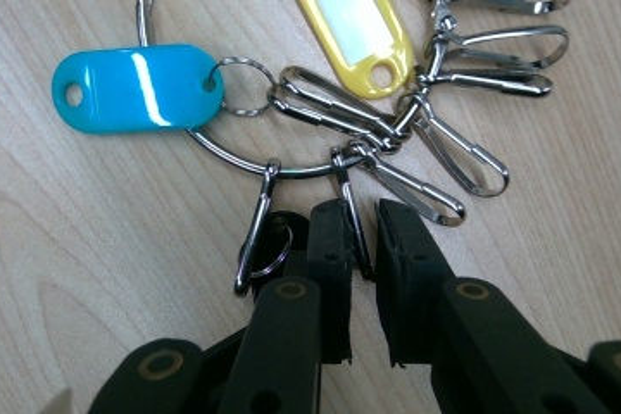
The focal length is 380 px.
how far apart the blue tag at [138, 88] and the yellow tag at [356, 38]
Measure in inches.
2.3 inches
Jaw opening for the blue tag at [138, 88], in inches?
0.8 inches
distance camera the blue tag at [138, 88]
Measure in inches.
3.8 inches
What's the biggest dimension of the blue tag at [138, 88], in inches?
1.8 inches
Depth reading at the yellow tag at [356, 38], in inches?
4.1 inches
